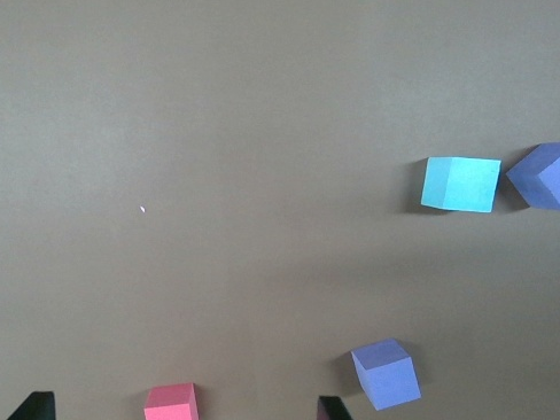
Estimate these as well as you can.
* **the red block near (171,412) / the bluish block near (386,371) distance:** 279 millimeters
* **the red block near (171,412) z-depth:** 576 millimeters
* **the bluish block near (386,371) width:** 67 millimeters
